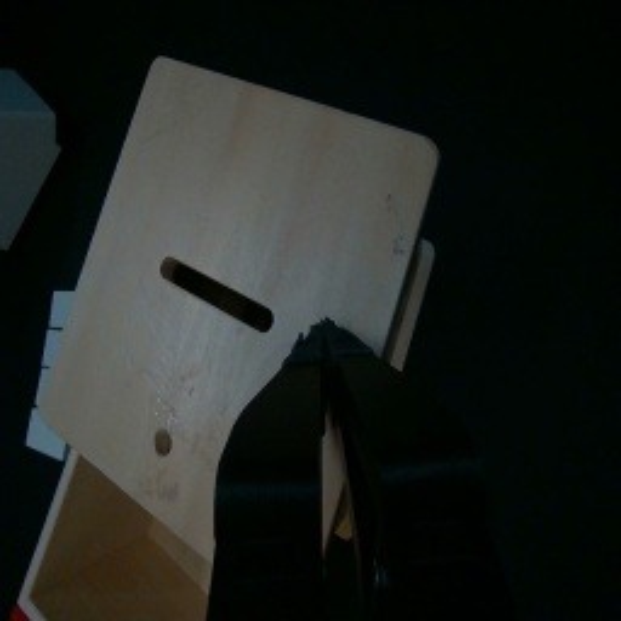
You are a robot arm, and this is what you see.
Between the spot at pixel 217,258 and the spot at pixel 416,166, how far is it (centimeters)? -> Just about 8.8 cm.
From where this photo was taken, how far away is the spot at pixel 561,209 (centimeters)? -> About 24.1 cm from the camera.
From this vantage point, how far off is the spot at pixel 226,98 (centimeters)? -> About 17.8 cm from the camera.
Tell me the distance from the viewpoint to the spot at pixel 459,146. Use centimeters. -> About 26.4 cm from the camera.
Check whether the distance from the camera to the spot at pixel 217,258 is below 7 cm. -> no
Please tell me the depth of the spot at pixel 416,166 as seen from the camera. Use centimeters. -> About 14.9 cm.
